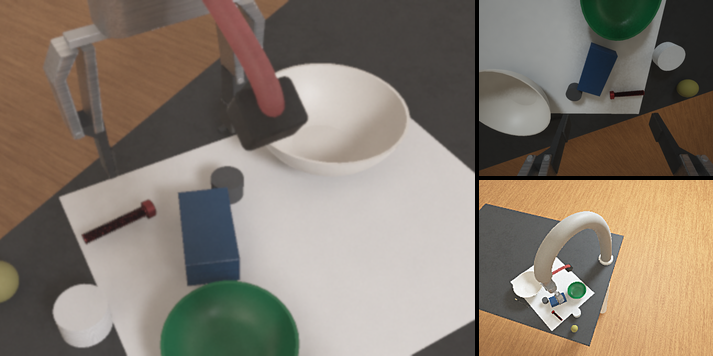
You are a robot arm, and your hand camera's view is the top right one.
**Question:** Distance of the bowl at pixel column 512, row 103 from the lens? No need to be exact. Spell it out.
**Answer:** Twelve inches

**Question:** Is the ball at pixel column 687, row 88 less than 20 inches away from where the picture was taken?
**Answer:** Yes

**Question:** Next: the block at pixel column 597, row 69 or the cap at pixel column 573, row 92, which is closer to the camera?
**Answer:** The block

**Question:** how far the bolt at pixel column 626, row 94 from the bowl at pixel column 512, row 103
No need to be exact. Spell it out.
**Answer:** Eleven inches

**Question:** Let me check the distance from the ball at pixel column 687, row 88 to the cap at pixel column 573, row 92. No need to be exact. Spell it out.
**Answer:** Nine inches

**Question:** What's the distance from my viewpoint to pixel column 605, row 5? No need to be exact. Spell it out.
**Answer:** Seven inches

**Question:** Say whether pixel column 532, row 2 sits closer to the lens than the bolt at pixel column 626, row 94 does.
**Answer:** Yes

**Question:** Which is more close to camera, pixel column 581, row 119 or pixel column 711, row 154?
**Answer:** Pixel column 581, row 119

